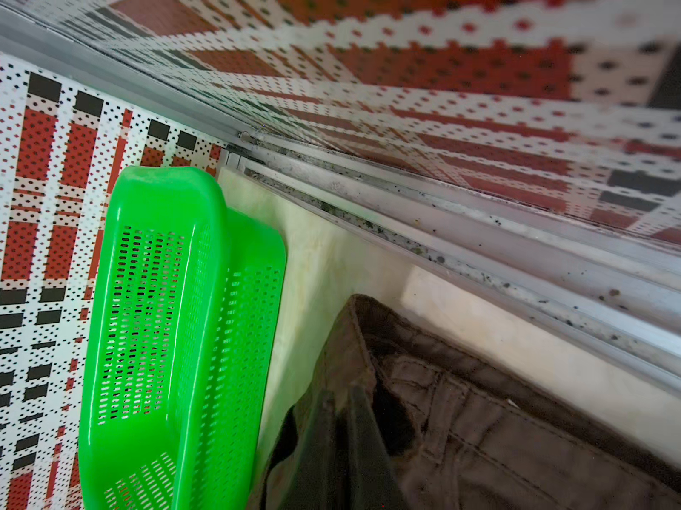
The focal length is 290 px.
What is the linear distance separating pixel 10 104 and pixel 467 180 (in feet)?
1.414

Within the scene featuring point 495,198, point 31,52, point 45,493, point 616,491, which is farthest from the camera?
point 45,493

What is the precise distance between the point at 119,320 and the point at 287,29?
16.19 inches

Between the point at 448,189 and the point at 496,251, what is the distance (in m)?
0.062

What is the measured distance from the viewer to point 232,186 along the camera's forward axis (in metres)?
0.366

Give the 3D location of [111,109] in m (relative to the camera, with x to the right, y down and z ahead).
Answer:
(-0.269, -0.159, 0.330)

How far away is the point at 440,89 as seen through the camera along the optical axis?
0.091m

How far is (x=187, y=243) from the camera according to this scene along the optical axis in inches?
15.81

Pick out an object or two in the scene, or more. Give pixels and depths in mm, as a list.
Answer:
- stitched waistband (437,419): 186 mm
- green basket (175,330): 415 mm

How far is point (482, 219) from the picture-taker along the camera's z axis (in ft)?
0.752

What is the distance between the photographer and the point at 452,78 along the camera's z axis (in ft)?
0.269

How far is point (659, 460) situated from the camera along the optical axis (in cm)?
13.5

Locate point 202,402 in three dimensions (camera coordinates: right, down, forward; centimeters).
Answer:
(-9.9, 9.9, 20.6)

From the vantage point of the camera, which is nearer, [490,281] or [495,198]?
[490,281]

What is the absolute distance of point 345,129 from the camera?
19.9cm

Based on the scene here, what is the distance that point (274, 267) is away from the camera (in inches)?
10.62

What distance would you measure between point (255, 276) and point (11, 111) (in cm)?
29.4

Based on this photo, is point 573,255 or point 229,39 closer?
point 229,39
